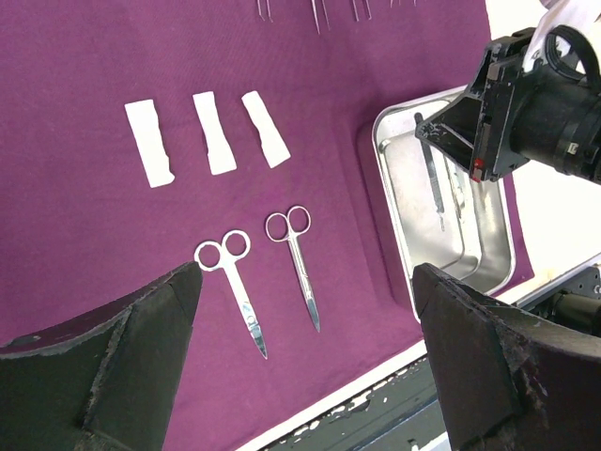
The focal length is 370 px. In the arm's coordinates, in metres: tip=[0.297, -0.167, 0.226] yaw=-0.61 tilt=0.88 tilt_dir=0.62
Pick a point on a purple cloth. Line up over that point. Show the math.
Purple cloth: at (88, 234)
Where the gripper would land: (225, 235)
Error right in the picture ≈ -0.114 m
Error up in the picture ≈ 0.006 m
Picture right, in the arm's axes = (cos(yaw), sin(yaw)) = (cos(-0.61), sin(-0.61)) = (0.820, -0.573)
Picture up, in the arm's axes = (-sin(yaw), cos(yaw)) = (0.573, 0.820)
Move = error right × picture right + error up × picture up = -0.114 × (0.820, -0.573) + 0.006 × (0.573, 0.820) = (-0.090, 0.070) m
Goal = tip + move = (0.297, -0.167) + (-0.090, 0.070) = (0.207, -0.097) m
Length of the move = √((-0.090)² + 0.070²) = 0.114 m
Lined up to begin with (within 0.02 m)? 0.114 ≥ 0.02, so no
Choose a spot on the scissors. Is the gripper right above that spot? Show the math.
Scissors: at (226, 262)
Where the gripper would land: (225, 235)
Error right in the picture ≈ 0.001 m
Error up in the picture ≈ -0.025 m
Picture right, in the arm's axes = (cos(yaw), sin(yaw)) = (cos(-0.61), sin(-0.61)) = (0.820, -0.573)
Picture up, in the arm's axes = (-sin(yaw), cos(yaw)) = (0.573, 0.820)
Move = error right × picture right + error up × picture up = 0.001 × (0.820, -0.573) + (-0.025) × (0.573, 0.820) = (-0.014, -0.021) m
Goal = tip + move = (0.297, -0.167) + (-0.014, -0.021) = (0.283, -0.188) m
Length of the move = √((-0.014)² + (-0.021)²) = 0.025 m
Lined up (within 0.02 m)? 0.025 ≥ 0.02, so no
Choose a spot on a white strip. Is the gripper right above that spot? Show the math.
White strip: at (141, 112)
Where the gripper would land: (225, 235)
Error right in the picture ≈ -0.070 m
Error up in the picture ≈ 0.107 m
Picture right, in the arm's axes = (cos(yaw), sin(yaw)) = (cos(-0.61), sin(-0.61)) = (0.820, -0.573)
Picture up, in the arm's axes = (-sin(yaw), cos(yaw)) = (0.573, 0.820)
Move = error right × picture right + error up × picture up = -0.070 × (0.820, -0.573) + 0.107 × (0.573, 0.820) = (0.004, 0.128) m
Goal = tip + move = (0.297, -0.167) + (0.004, 0.128) = (0.301, -0.039) m
Length of the move = √(0.004² + 0.128²) = 0.128 m
Lined up (within 0.02 m)? 0.128 ≥ 0.02, so no
